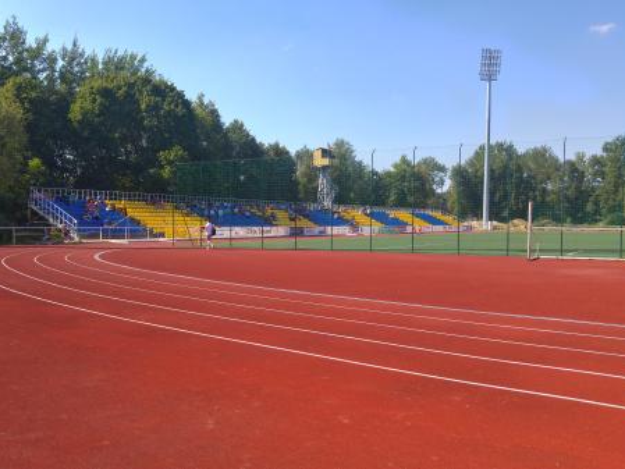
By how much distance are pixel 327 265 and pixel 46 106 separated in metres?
47.9

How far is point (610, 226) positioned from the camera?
2879cm

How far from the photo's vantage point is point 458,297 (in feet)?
44.5

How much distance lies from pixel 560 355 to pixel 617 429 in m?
2.78

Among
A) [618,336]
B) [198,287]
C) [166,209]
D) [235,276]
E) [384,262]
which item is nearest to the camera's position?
[618,336]

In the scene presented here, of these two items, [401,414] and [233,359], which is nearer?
[401,414]

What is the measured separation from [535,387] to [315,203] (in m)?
57.2

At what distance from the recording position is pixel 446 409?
17.9 ft

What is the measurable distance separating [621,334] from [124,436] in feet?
25.4

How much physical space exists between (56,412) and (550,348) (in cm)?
623

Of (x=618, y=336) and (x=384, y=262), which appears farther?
(x=384, y=262)

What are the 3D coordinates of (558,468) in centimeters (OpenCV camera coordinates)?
(171, 163, 424)

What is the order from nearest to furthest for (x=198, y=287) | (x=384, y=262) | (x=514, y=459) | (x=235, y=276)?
1. (x=514, y=459)
2. (x=198, y=287)
3. (x=235, y=276)
4. (x=384, y=262)

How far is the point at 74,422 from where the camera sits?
4867mm

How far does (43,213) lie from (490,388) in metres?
42.9

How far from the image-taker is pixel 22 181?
4725cm

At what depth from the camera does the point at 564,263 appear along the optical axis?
74.4 ft

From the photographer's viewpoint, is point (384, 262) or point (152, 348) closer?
point (152, 348)

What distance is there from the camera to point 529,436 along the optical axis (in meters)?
4.83

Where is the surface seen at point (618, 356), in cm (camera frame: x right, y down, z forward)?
(385, 155, 773)

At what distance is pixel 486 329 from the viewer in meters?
9.64

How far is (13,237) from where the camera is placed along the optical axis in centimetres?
3477

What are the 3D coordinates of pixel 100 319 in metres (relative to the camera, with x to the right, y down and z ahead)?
(-3.56, 1.43, 9.89)
